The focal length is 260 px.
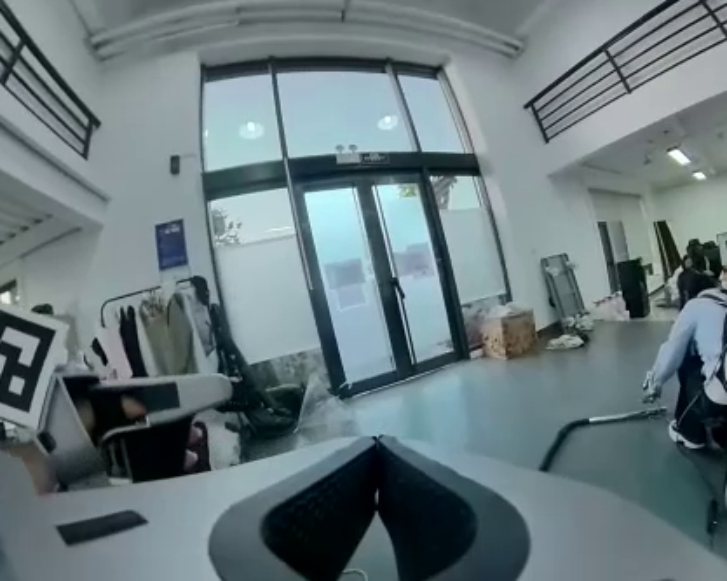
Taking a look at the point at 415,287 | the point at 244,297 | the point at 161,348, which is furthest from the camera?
the point at 415,287

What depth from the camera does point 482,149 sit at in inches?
132.99

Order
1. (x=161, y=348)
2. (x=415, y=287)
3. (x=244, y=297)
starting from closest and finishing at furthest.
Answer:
(x=161, y=348) < (x=244, y=297) < (x=415, y=287)

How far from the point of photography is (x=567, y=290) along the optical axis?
323.7cm

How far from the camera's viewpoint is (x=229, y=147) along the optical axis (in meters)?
2.763

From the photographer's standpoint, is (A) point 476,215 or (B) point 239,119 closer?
(B) point 239,119

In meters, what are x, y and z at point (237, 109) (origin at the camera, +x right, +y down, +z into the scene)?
(-1.583, -2.287, 2.830)

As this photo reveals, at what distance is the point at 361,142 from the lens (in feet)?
10.444

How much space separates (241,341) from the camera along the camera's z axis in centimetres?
261.1

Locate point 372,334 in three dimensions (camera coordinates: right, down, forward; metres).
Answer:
(0.098, 0.495, 2.952)

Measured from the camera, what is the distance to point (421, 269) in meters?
3.174

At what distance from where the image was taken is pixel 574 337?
2523mm

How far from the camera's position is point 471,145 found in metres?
3.534

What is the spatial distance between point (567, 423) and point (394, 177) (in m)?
3.111

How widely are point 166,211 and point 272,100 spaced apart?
1955 mm

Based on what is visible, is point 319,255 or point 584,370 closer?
point 584,370

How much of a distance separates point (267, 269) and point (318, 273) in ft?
1.788

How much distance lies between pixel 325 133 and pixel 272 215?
1277 millimetres

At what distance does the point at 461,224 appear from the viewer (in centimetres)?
338.2

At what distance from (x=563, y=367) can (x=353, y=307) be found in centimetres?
227.4

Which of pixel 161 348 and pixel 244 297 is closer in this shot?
pixel 161 348

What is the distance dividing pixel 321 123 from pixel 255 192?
1269mm

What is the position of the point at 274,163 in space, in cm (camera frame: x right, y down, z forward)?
(-102.6, -147.0, 283.6)
